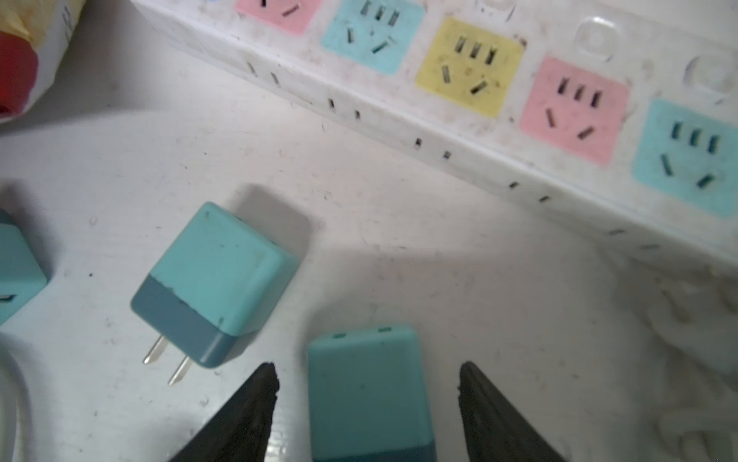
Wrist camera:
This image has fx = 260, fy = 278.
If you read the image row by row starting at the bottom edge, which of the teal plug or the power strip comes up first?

the teal plug

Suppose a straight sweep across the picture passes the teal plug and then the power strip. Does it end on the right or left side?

right

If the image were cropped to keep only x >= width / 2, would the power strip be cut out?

no

